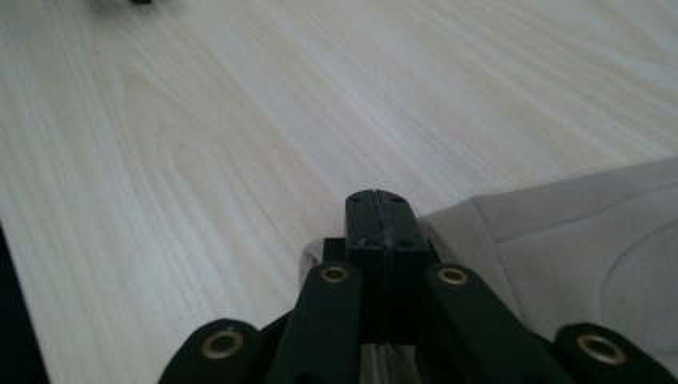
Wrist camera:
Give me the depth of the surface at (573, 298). about 86 millimetres
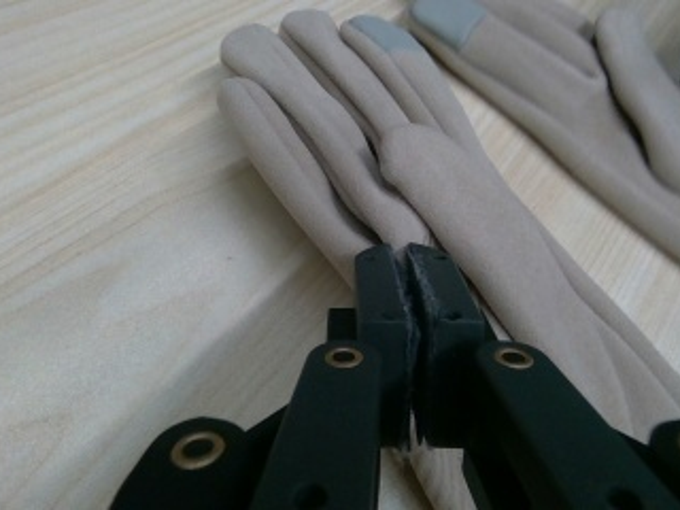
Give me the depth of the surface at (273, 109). about 131 millimetres
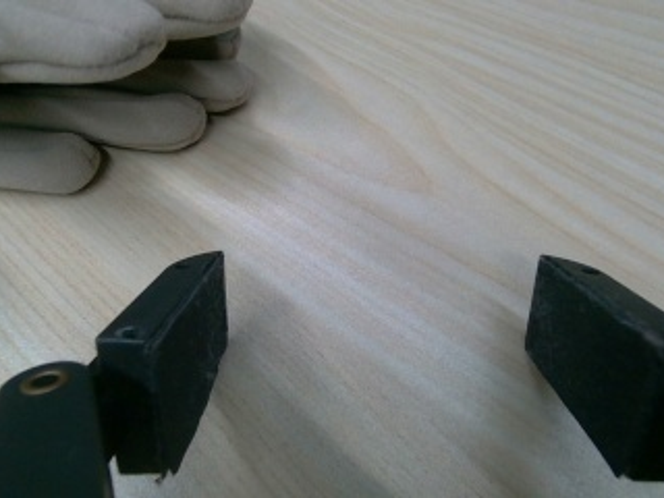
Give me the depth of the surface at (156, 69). about 132 millimetres
